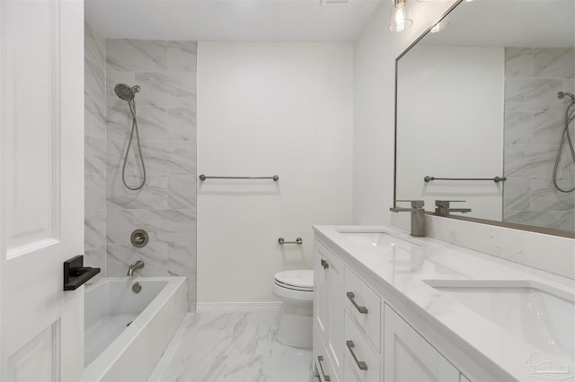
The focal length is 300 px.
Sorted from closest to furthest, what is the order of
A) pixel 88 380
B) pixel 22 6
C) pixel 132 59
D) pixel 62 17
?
1. pixel 22 6
2. pixel 62 17
3. pixel 88 380
4. pixel 132 59

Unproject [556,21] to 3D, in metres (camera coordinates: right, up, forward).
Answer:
(0.76, 0.48, 0.83)

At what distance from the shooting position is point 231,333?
220 centimetres

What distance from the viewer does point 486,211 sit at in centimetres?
113

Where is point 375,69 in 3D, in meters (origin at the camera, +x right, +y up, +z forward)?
(0.62, 0.87, 2.11)

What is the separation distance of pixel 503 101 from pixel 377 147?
3.42ft

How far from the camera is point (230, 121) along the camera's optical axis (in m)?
2.56

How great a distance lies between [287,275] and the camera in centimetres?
216

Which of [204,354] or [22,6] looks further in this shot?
[204,354]

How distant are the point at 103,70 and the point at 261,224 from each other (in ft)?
6.09

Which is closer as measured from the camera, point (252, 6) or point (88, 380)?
point (88, 380)

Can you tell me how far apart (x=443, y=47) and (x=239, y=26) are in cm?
156

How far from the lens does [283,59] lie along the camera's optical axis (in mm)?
2566

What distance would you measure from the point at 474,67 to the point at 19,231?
4.95ft

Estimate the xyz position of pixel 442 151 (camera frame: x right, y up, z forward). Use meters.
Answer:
(0.71, 0.18, 1.36)

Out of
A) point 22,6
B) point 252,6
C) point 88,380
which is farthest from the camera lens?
point 252,6

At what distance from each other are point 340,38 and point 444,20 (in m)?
1.26

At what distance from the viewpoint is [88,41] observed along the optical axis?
226 cm

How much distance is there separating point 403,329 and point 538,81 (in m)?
0.84

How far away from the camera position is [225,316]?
249 centimetres

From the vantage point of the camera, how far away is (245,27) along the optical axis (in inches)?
91.0

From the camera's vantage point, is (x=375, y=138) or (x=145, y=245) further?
(x=145, y=245)

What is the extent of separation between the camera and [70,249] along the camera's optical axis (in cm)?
71
